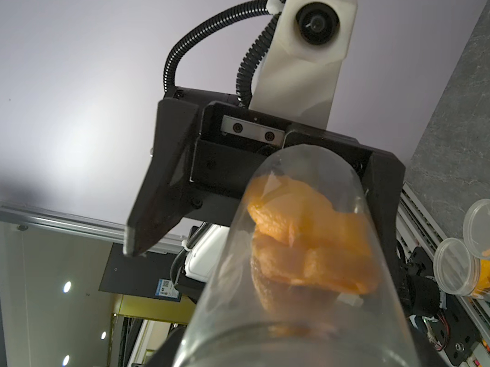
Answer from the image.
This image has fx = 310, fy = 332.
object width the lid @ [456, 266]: 2 inches
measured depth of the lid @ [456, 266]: 15 inches
